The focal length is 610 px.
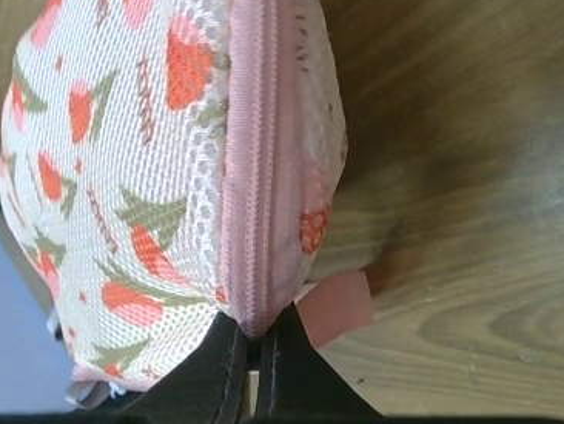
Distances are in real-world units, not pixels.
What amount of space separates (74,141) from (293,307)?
92mm

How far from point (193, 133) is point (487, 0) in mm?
85

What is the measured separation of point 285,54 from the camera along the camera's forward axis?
0.365ft

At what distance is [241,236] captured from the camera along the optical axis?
113mm

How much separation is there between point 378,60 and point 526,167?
0.181 feet

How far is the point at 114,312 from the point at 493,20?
0.14 metres

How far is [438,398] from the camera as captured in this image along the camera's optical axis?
0.801ft

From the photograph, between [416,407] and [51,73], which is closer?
[51,73]

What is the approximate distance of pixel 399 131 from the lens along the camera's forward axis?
195 millimetres

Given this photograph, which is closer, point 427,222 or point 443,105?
point 443,105

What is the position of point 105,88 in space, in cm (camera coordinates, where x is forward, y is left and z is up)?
(15.9, 4.6, 3.2)

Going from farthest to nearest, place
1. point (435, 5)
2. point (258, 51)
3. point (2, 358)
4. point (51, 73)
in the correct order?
point (2, 358) → point (51, 73) → point (435, 5) → point (258, 51)

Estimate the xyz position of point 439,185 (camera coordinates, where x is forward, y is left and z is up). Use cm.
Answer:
(19.3, -5.0, 0.8)

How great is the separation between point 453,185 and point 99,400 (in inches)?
6.53

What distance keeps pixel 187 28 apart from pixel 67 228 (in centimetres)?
10.9

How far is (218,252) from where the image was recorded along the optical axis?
4.58 inches

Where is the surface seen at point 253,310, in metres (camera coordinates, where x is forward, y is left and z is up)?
(0.116, 0.005, -0.019)

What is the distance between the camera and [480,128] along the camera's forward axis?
172 mm

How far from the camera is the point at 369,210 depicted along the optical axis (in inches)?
8.75

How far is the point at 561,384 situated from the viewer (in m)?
0.19

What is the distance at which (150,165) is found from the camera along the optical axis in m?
0.14

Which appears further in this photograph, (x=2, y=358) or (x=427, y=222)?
(x=2, y=358)

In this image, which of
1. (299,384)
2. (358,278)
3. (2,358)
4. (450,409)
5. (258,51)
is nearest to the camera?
(299,384)
